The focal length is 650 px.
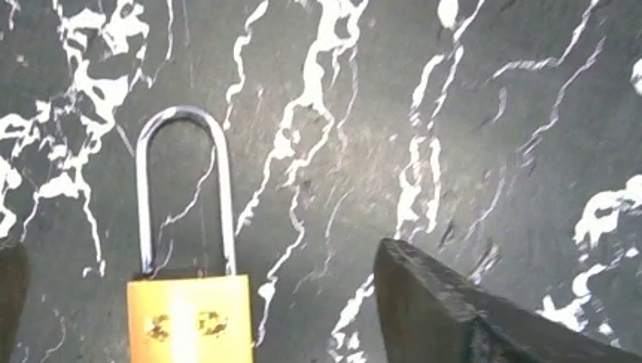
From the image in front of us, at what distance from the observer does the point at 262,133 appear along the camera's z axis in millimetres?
313

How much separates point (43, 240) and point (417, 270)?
23.4 cm

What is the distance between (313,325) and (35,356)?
0.14 m

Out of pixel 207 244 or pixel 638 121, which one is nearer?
pixel 207 244

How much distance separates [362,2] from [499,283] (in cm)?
15.1

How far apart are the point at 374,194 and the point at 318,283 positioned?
0.05 metres

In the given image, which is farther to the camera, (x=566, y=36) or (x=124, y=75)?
(x=566, y=36)

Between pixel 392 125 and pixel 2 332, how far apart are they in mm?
226

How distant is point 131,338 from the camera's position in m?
0.29

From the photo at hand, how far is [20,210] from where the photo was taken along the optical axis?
29.9 cm

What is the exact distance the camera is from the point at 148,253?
0.993 feet

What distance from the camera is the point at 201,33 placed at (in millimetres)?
312

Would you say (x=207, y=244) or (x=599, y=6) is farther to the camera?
(x=599, y=6)

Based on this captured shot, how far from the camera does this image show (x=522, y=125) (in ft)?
1.07

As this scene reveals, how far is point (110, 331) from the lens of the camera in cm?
30.1

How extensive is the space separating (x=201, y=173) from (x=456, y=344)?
224 millimetres

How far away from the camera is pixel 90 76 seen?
305 millimetres

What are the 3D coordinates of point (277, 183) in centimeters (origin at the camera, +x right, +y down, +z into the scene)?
(-2.2, 0.1, 31.3)

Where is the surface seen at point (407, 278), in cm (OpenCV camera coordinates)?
(1.6, 1.8, 12.6)

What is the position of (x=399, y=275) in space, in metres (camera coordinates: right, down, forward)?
(0.015, 0.019, 0.130)

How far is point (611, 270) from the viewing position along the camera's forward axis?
328mm
